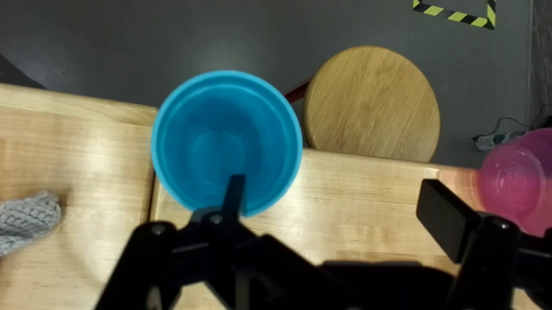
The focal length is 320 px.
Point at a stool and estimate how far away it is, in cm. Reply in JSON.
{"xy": [373, 103], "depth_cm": 70.3}
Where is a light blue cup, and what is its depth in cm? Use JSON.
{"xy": [215, 129], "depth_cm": 26.6}
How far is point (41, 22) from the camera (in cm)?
121.3
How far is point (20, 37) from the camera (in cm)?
118.8
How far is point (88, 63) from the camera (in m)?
1.231
